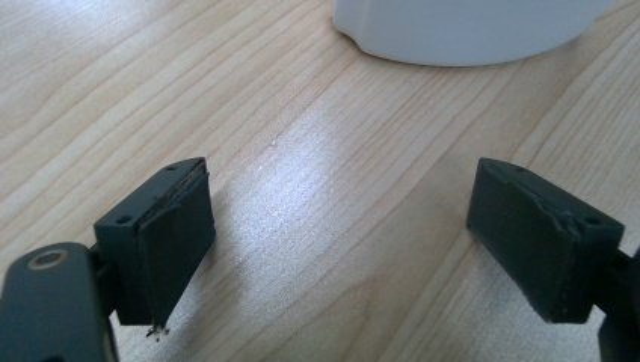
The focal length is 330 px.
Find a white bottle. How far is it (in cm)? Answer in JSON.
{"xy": [420, 32], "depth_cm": 11.6}
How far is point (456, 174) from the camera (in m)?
0.112
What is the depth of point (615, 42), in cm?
13.3
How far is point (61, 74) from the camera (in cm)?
12.4
